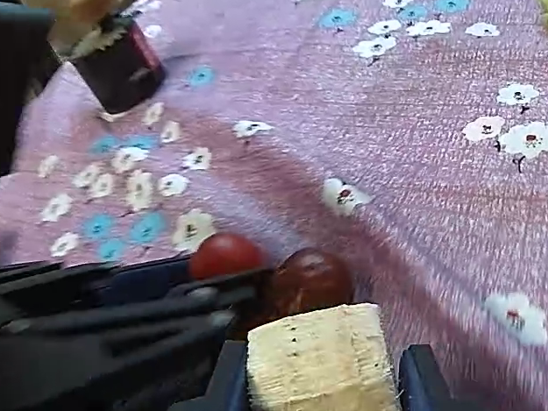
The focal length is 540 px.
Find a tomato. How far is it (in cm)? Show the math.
Pixel: (224, 253)
Edge pixels: (189, 260), (257, 246)
Size in pixels = √((257 − 189)² + (260 − 246)²) = 69 px
Actual size ≈ 2.8 cm
Distance from the camera = focal length × actual size / size in pixels = 540 × 2.8 / 69 = 21.9 cm
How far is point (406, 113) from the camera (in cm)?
26.6
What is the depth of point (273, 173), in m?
0.255
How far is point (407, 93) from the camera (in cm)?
27.7
